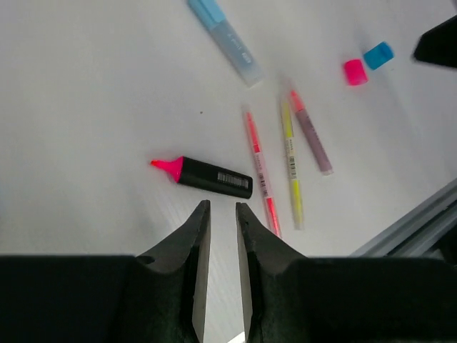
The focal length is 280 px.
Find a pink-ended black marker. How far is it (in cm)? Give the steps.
Position in the image: (189, 171)
Edges: (151, 162), (252, 187)
Apparent size = sqrt((252 - 151)**2 + (187 - 162)**2) = 104 px
Actual size ~ 9.9 cm
Distance = focal length * actual size / apparent size = 280 * 9.9 / 104 = 26.7 cm
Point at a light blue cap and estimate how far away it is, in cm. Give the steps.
Position in the image: (381, 53)
Edges: (373, 48), (384, 63)
Apparent size = sqrt((384 - 373)**2 + (63 - 48)**2) = 19 px
Actual size ~ 2.5 cm
Distance = focal length * actual size / apparent size = 280 * 2.5 / 19 = 36.8 cm
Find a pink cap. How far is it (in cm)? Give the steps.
Position in the image: (355, 75)
Edges: (351, 60), (359, 84)
Apparent size = sqrt((359 - 351)**2 + (84 - 60)**2) = 25 px
Actual size ~ 3.3 cm
Distance = focal length * actual size / apparent size = 280 * 3.3 / 25 = 37.0 cm
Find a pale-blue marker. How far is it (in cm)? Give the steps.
Position in the image: (224, 37)
Edges: (218, 44), (235, 32)
Apparent size = sqrt((235 - 218)**2 + (44 - 32)**2) = 21 px
Actual size ~ 2.1 cm
Distance = focal length * actual size / apparent size = 280 * 2.1 / 21 = 28.0 cm
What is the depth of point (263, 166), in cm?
29.5
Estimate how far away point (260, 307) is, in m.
0.065
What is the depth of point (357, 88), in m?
0.370
